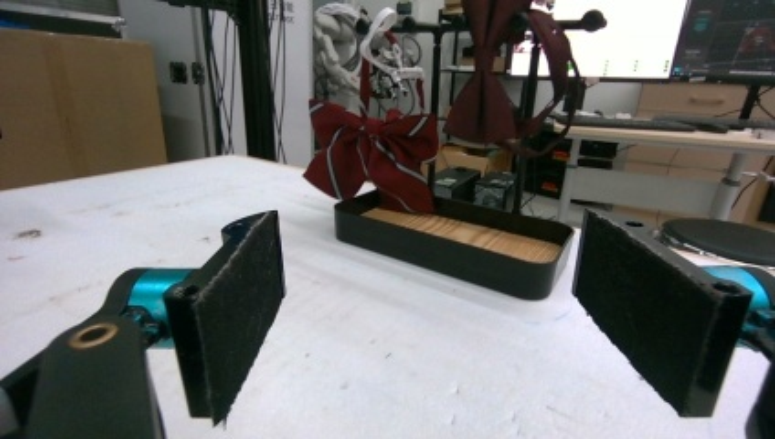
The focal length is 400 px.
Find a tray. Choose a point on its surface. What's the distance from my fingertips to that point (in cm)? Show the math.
Where the fingertips would meet: pixel (418, 241), depth ≈ 11.2 cm
Tray: pixel (468, 229), depth ≈ 38.0 cm
Ahead = object depth − fingertip depth = 38.0 − 11.2 = 26.8 cm
Right of the fingertips ≈ 6.9 cm
Down from the fingertips ≈ 0.4 cm
Straight-line distance = √(ahead² + right² + down²) = √(26.8² + 6.9² + 0.4²) = 27.7 cm
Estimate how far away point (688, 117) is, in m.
1.49
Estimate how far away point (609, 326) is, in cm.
9.1
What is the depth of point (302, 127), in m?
2.57
